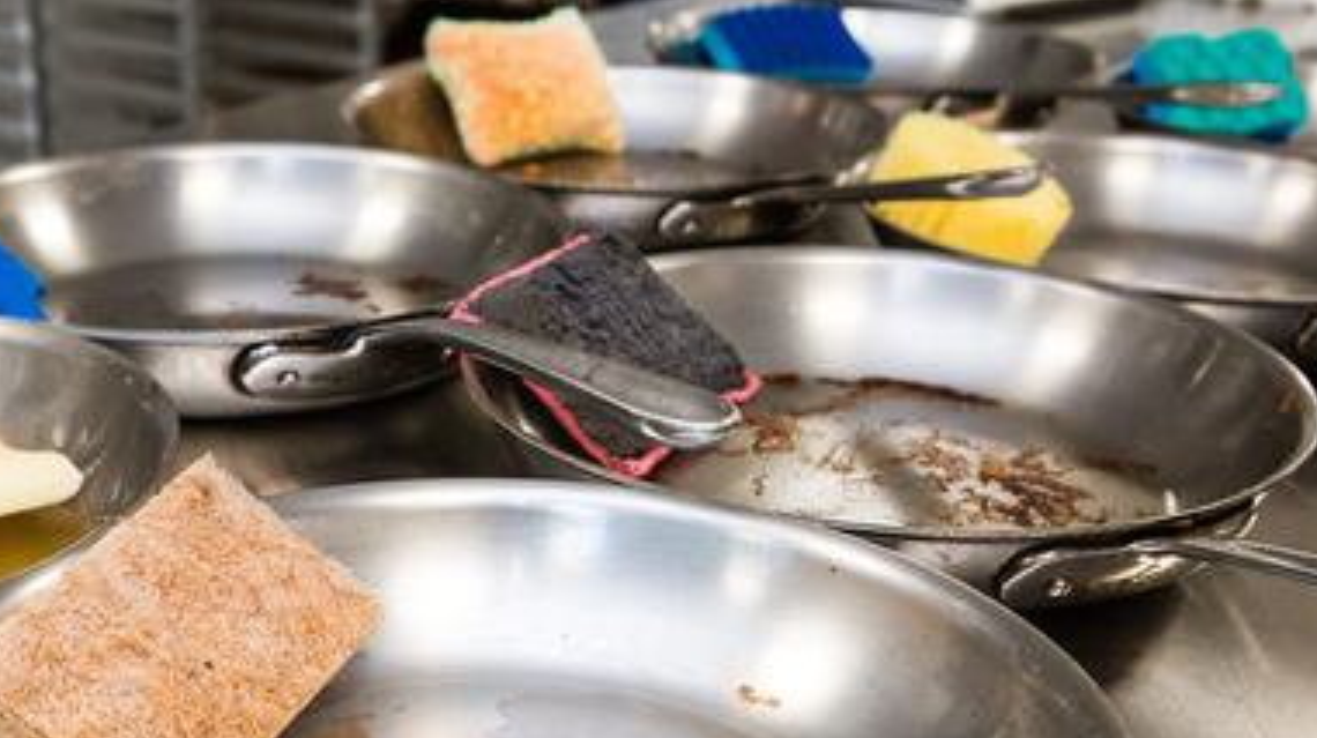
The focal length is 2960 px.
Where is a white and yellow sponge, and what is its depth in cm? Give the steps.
Location: (968, 220)
Edge pixels: (885, 143), (1055, 240)
Span in the image = sqrt((1055 - 885)^2 + (240 - 143)^2) = 196 px
Physical span ≈ 9.4 cm
Distance = focal length * physical span / span in the image = 2960 * 9.4 / 196 = 142.0 cm
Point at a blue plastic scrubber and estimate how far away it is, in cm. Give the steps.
Location: (785, 43)
Edge pixels: (698, 32), (868, 53)
Span in the image = sqrt((868 - 698)^2 + (53 - 32)^2) = 171 px
Physical span ≈ 9.8 cm
Distance = focal length * physical span / span in the image = 2960 * 9.8 / 171 = 169.6 cm
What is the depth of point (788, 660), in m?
1.094
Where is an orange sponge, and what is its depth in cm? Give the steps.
Location: (525, 88)
Edge pixels: (424, 53), (622, 119)
Span in the image = sqrt((622 - 424)^2 + (119 - 53)^2) = 209 px
Physical span ≈ 10.9 cm
Distance = focal length * physical span / span in the image = 2960 * 10.9 / 209 = 154.4 cm
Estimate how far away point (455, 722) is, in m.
1.088
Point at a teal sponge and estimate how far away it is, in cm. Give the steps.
Location: (1225, 71)
Edge pixels: (1131, 64), (1308, 105)
Span in the image = sqrt((1308 - 1131)^2 + (105 - 64)^2) = 182 px
Physical span ≈ 10.2 cm
Distance = focal length * physical span / span in the image = 2960 * 10.2 / 182 = 165.9 cm
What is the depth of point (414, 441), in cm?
127.8
